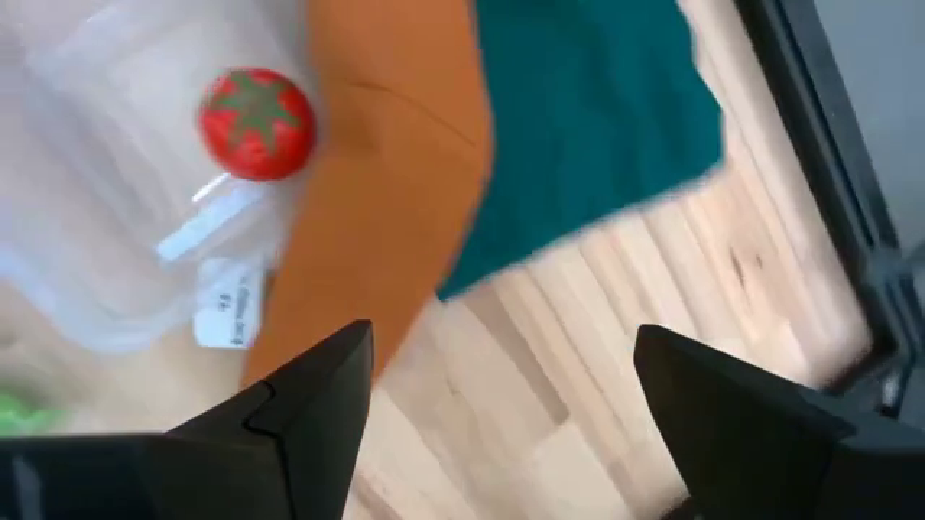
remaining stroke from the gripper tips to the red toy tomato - 13 centimetres
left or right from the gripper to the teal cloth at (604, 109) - right
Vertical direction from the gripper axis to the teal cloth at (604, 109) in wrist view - up
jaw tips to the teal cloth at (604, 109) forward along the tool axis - 22 centimetres
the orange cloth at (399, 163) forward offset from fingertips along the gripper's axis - 11 centimetres
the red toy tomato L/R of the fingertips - left
